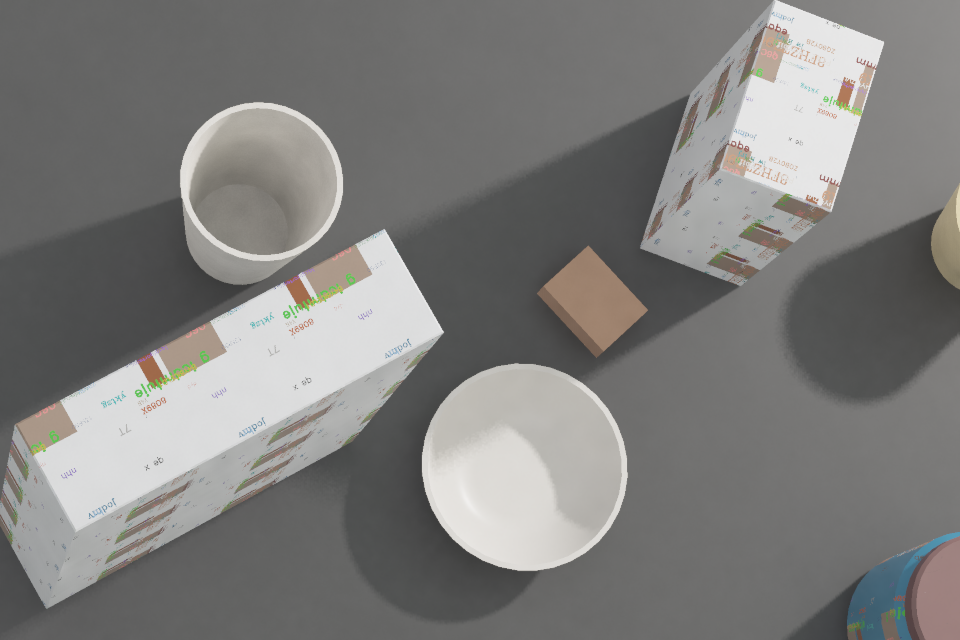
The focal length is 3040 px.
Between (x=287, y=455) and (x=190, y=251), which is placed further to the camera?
(x=190, y=251)

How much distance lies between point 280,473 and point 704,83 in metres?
0.32

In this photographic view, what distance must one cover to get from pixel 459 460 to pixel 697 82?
25.7 cm

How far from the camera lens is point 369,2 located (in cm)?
167.1

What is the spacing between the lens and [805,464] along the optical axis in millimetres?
1661

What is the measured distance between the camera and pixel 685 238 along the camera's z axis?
162.6 cm

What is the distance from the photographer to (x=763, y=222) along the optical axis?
1.56 metres

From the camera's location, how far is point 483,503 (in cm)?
162.0

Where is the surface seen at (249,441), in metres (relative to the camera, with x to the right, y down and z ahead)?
(-0.101, 0.053, 1.328)

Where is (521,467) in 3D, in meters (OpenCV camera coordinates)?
(0.022, 0.079, 1.628)

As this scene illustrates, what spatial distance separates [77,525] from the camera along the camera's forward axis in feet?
4.24

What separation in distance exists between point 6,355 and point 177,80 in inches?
6.97

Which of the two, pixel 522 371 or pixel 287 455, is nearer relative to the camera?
pixel 287 455

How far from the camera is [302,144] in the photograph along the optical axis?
1556 mm

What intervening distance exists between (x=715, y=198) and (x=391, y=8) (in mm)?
236

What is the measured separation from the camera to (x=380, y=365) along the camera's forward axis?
4.363 ft

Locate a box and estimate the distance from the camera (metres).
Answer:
(762, 144), 1.510 metres
